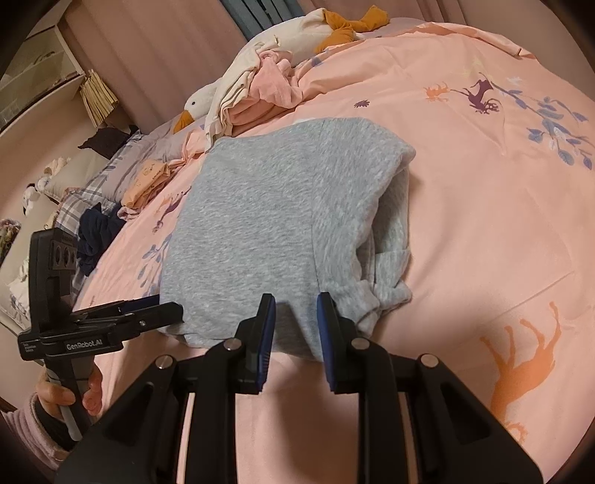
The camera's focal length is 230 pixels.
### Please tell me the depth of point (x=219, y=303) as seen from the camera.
14.1 centimetres

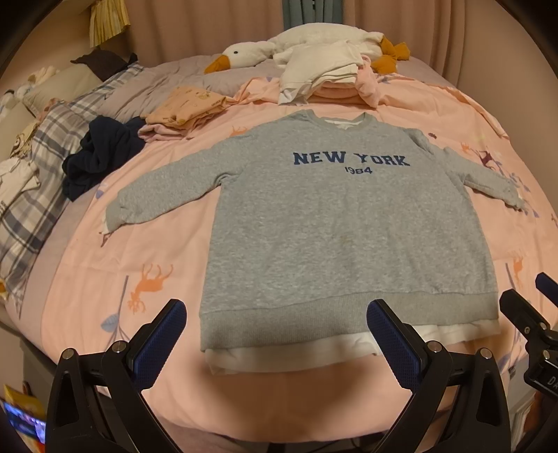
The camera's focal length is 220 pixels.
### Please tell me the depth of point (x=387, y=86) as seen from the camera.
47.9 centimetres

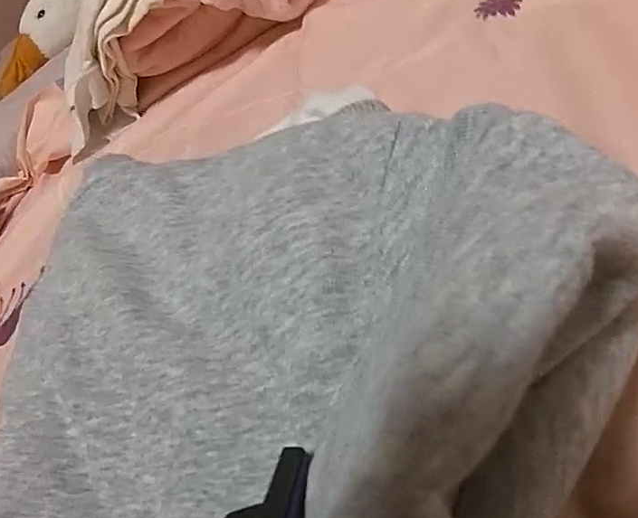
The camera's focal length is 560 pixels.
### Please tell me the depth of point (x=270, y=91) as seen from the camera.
34.6 centimetres

